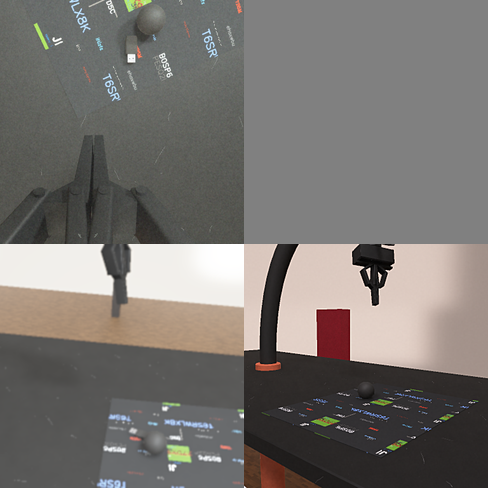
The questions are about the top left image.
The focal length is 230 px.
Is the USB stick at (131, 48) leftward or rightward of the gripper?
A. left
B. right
B. right
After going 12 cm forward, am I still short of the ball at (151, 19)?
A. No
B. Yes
B. Yes
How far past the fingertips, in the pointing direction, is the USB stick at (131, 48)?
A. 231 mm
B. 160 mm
A. 231 mm
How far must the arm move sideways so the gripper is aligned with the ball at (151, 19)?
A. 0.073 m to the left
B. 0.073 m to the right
B. 0.073 m to the right
